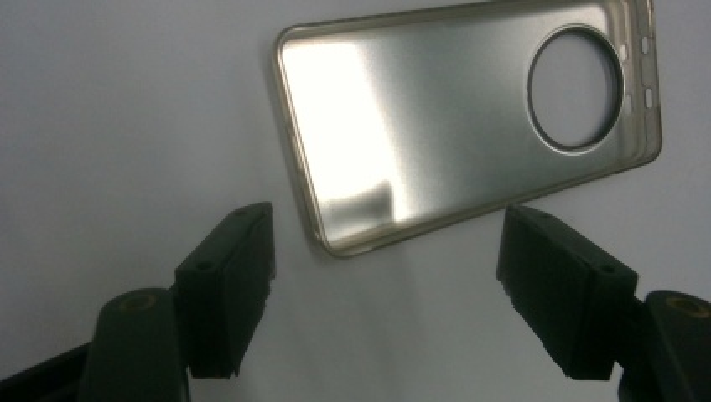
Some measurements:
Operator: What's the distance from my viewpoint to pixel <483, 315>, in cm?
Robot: 16.3 cm
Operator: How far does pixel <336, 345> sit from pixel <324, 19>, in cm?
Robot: 12.3 cm
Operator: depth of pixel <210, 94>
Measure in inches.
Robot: 4.7 in
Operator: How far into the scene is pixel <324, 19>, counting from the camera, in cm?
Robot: 12.9 cm
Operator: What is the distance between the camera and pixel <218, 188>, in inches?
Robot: 4.9 in
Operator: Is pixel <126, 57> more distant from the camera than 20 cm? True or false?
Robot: False
